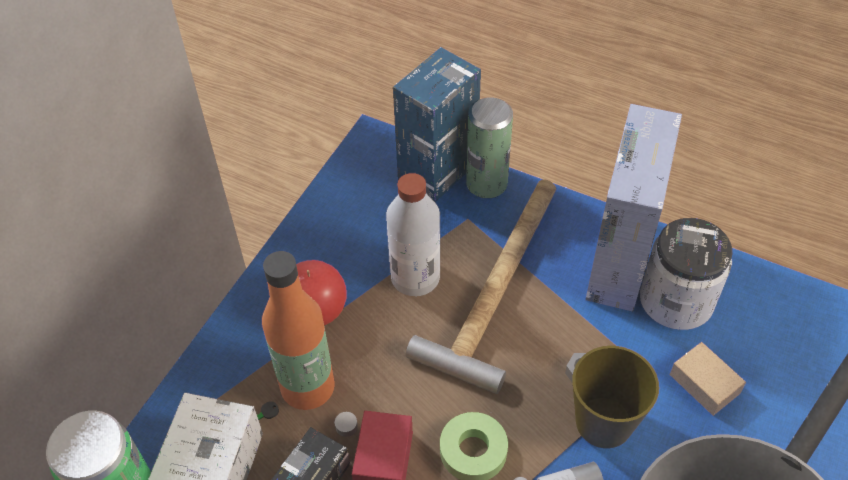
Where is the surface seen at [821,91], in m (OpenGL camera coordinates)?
(0.930, 0.347, -2.275)

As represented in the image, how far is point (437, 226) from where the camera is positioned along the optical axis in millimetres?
1069

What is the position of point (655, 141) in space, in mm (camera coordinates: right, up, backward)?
(246, 105, -1034)

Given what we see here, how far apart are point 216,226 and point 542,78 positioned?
0.95m

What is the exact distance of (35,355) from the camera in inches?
54.05

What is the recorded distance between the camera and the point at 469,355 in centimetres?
107.6

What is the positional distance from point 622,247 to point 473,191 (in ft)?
0.82

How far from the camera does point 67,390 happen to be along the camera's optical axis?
147.7 cm

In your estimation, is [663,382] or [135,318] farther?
[135,318]

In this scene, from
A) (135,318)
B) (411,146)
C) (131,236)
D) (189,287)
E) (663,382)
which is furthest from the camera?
(189,287)

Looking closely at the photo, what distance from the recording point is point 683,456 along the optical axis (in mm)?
930

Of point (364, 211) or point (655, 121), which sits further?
point (364, 211)

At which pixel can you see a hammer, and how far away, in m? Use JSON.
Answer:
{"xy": [485, 305], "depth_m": 1.108}

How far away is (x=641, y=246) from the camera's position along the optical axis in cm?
103.5

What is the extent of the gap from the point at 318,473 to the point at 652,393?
0.34m

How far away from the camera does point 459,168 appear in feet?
4.06

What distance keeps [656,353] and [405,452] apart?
1.036 ft

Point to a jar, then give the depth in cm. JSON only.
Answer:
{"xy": [94, 450], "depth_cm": 88.4}

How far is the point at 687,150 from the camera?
2170 mm
